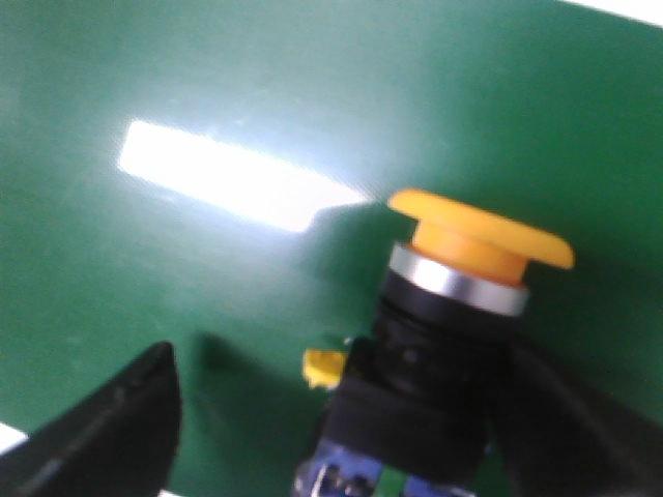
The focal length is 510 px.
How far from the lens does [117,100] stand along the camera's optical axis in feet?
0.442

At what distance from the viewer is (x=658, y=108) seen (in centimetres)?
11.9

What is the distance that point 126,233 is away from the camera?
0.443 ft

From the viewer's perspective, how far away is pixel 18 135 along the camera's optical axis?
138 mm

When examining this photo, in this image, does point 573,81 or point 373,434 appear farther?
point 573,81

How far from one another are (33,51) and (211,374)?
0.098 m

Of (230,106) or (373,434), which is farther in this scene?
(230,106)

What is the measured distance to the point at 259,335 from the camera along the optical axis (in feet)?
0.432

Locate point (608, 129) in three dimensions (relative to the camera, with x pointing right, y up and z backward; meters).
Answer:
(0.066, 0.025, -0.121)

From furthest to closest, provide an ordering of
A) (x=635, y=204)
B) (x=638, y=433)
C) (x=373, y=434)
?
(x=635, y=204), (x=373, y=434), (x=638, y=433)

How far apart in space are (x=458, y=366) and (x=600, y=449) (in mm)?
26

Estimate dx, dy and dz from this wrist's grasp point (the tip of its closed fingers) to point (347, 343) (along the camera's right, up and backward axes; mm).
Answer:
(2, 5, -12)

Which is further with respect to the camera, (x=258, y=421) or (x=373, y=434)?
(x=258, y=421)

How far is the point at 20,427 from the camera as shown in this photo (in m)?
0.139

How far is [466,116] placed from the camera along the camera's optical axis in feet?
0.409

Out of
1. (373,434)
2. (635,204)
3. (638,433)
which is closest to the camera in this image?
(638,433)

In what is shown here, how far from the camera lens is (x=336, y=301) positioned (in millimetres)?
129

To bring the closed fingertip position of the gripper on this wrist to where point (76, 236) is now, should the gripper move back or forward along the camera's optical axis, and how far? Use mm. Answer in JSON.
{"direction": "forward", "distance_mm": 20}

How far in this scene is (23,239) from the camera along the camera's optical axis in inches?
5.44

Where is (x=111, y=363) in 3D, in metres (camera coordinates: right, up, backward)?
(-0.057, -0.034, -0.136)

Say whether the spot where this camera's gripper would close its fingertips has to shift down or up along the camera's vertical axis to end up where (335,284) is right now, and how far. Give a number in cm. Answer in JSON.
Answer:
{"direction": "up", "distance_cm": 2.0}

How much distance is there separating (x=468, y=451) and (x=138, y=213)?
9.7 centimetres

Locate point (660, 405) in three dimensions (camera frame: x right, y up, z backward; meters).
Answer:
(0.078, -0.040, -0.121)

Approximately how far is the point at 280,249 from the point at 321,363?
3.2 centimetres

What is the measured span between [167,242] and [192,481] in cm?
6.3

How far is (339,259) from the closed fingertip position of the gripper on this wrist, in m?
0.029
